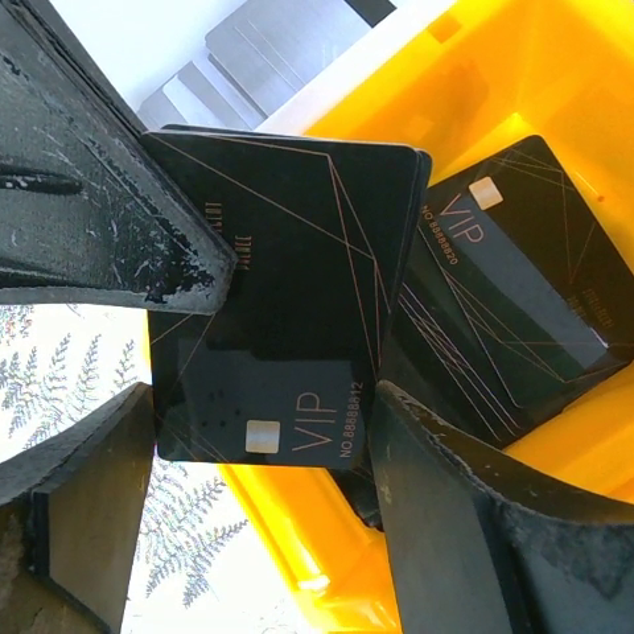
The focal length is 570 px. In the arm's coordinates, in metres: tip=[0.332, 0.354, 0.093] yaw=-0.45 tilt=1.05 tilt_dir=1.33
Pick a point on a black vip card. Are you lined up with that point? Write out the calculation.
Black vip card: pixel (264, 366)
Going straight down, the gripper lands at: (261, 393)
Error right in the picture ~ 0.007 m
Error up in the picture ~ 0.006 m
Picture right, in the arm's axes = (cos(yaw), sin(yaw)) = (cos(-0.45), sin(-0.45)) = (0.900, -0.435)
Picture up, in the arm's axes = (-sin(yaw), cos(yaw)) = (0.435, 0.900)
Move = error right * picture right + error up * picture up = 0.007 * (0.900, -0.435) + 0.006 * (0.435, 0.900) = (0.009, 0.002) m
Goal = tip + move = (0.332, 0.354) + (0.009, 0.002) = (0.341, 0.356) m
Length of the move = sqrt(0.009**2 + 0.002**2) = 0.009 m
Lined up (within 0.02 m)? 0.009 < 0.02, so yes
